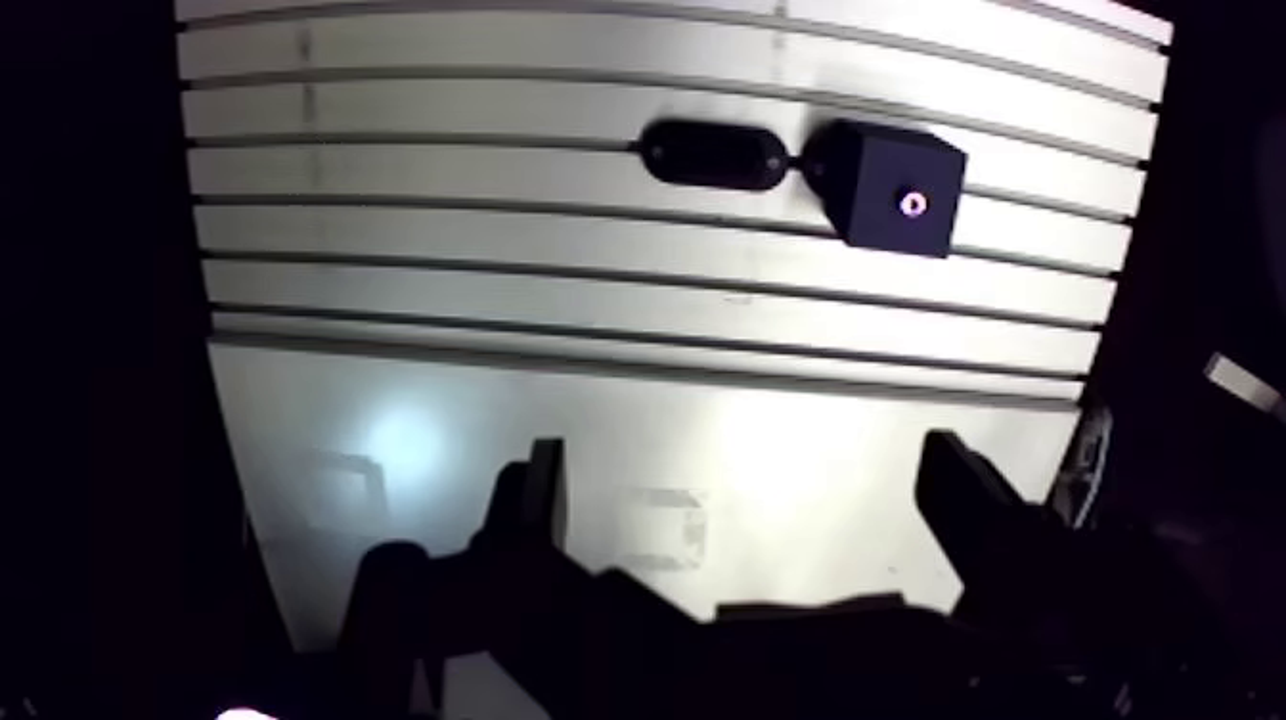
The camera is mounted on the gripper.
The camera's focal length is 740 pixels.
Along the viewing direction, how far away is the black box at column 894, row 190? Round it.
Roughly 44 cm.
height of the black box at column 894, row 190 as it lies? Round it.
Roughly 8 cm.
